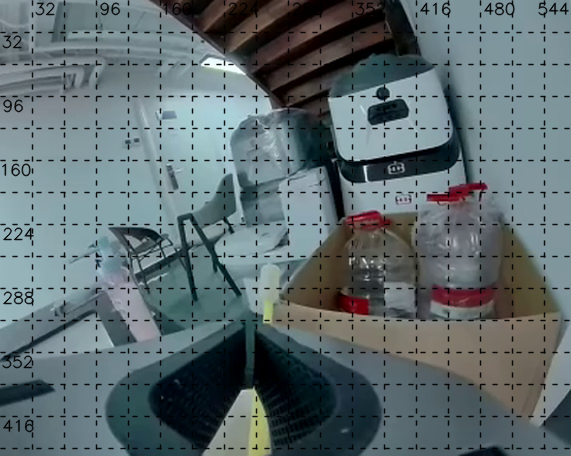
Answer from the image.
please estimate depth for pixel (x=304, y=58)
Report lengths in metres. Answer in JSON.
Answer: {"result_m": 1.57}
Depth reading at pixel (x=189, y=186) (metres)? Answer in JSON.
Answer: {"result_m": 2.63}
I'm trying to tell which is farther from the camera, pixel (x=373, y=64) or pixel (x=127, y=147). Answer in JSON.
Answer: {"result": "pixel (x=127, y=147)"}
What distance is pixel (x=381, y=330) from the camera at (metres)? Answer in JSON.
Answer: {"result_m": 0.35}
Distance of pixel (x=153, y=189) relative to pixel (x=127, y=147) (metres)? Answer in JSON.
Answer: {"result_m": 0.58}
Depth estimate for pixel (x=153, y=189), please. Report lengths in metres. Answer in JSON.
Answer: {"result_m": 2.23}
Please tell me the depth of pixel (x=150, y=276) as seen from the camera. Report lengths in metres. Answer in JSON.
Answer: {"result_m": 2.05}
